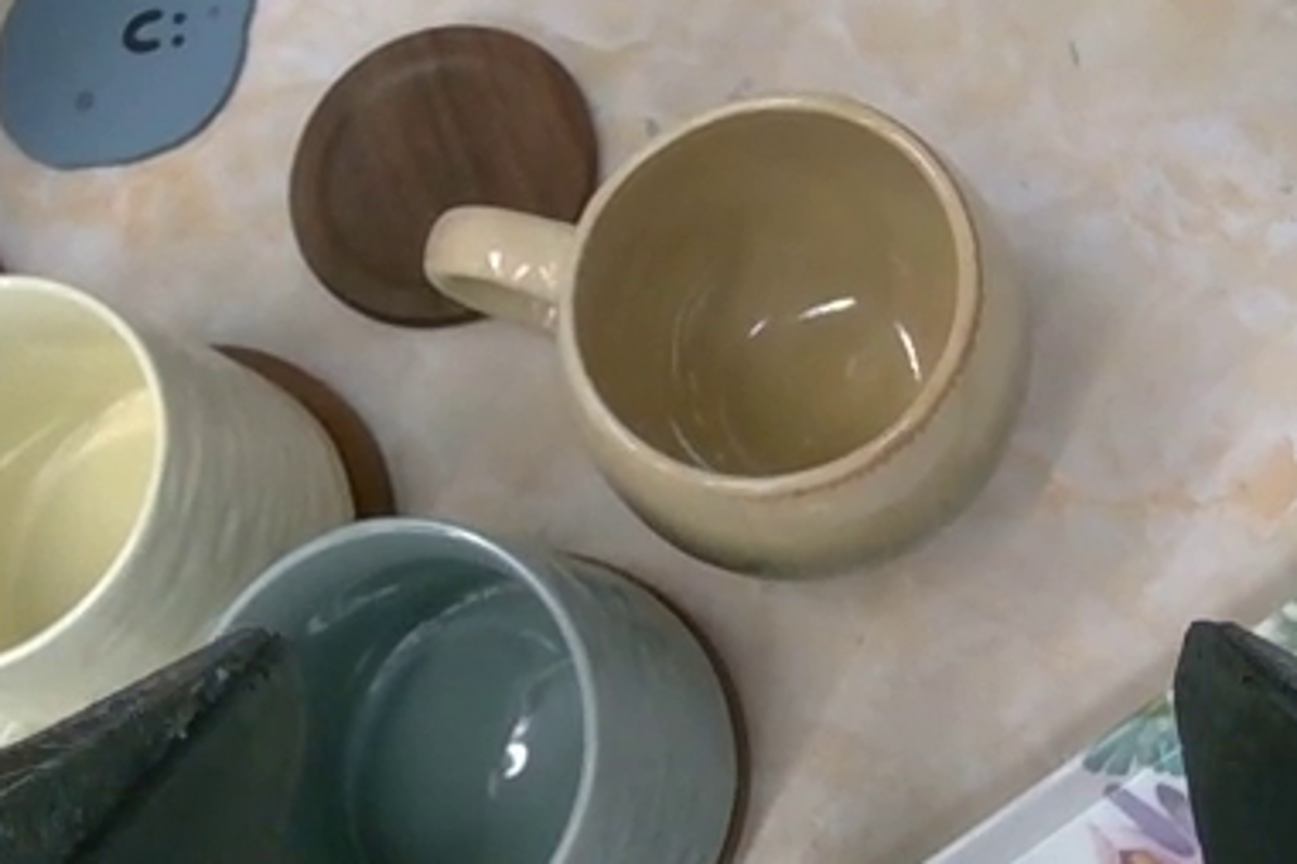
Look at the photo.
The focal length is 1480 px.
Question: Say how far the brown coaster at (448, 131) is from the blue-grey coaster at (127, 32).
Answer: Best guess: 116 mm.

Question: Estimate the camera's range to the brown coaster at (448, 131).
Answer: Roughly 413 mm.

Question: What's the minimum gripper opening that fits around the tan cup at (769, 295)?
Answer: I'd estimate 90 mm.

Question: Tell me the distance between the camera and the grey cup at (506, 807).
Answer: Depth: 359 mm.

